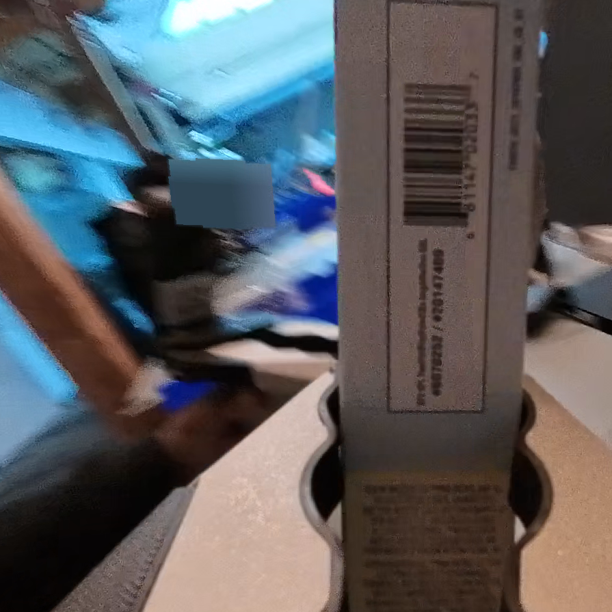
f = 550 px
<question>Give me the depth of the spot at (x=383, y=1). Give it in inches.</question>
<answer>Seen from the camera, the spot at (x=383, y=1) lies at a depth of 4 inches.</answer>
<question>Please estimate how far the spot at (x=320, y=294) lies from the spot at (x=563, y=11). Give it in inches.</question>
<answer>Measured point to point, the spot at (x=320, y=294) and the spot at (x=563, y=11) are 22 inches apart.</answer>
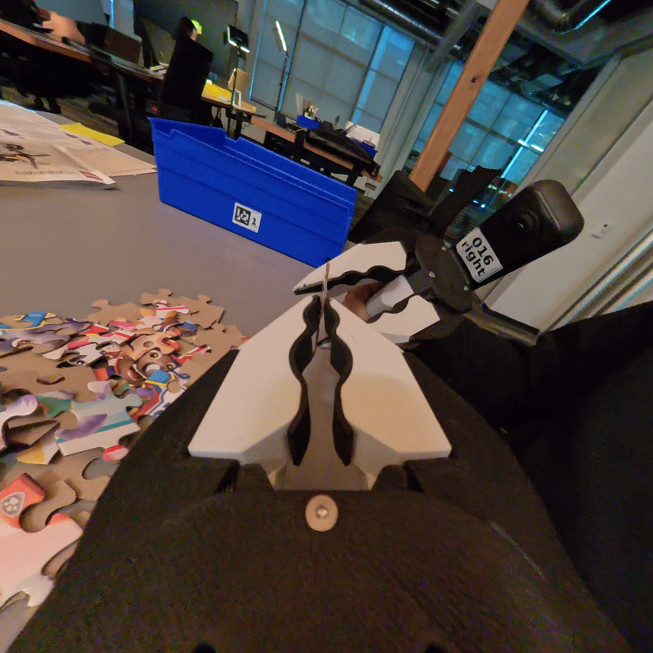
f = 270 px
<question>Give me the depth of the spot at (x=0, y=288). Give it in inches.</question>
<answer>Seen from the camera, the spot at (x=0, y=288) lies at a depth of 8 inches.</answer>
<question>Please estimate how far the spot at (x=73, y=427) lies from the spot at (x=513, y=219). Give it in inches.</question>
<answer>Measured point to point, the spot at (x=73, y=427) and the spot at (x=513, y=219) are 11 inches apart.</answer>
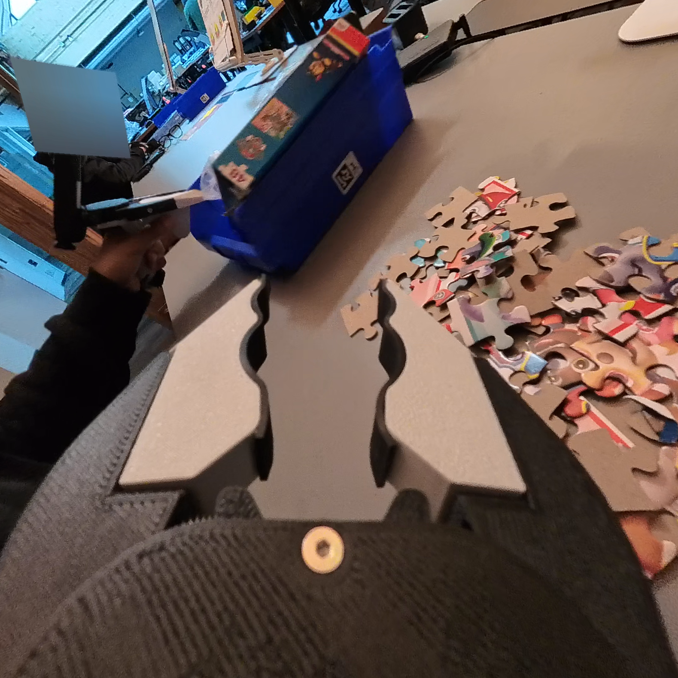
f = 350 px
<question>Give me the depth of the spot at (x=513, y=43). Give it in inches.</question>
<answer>Seen from the camera, the spot at (x=513, y=43) lies at a depth of 16 inches.</answer>
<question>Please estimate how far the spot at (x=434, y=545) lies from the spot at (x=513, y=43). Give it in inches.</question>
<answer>Measured point to point, the spot at (x=434, y=545) and the spot at (x=513, y=43) are 22 inches apart.</answer>
